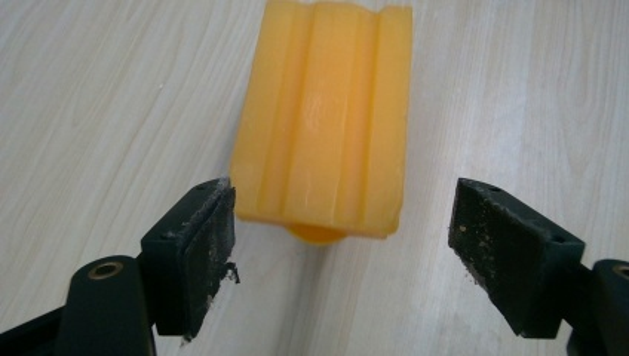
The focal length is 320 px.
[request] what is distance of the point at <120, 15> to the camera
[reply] Roughly 0.266 metres from the viewpoint.
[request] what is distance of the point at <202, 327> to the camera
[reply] Roughly 0.194 metres from the viewpoint.
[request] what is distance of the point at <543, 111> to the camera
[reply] Roughly 0.221 metres from the viewpoint.
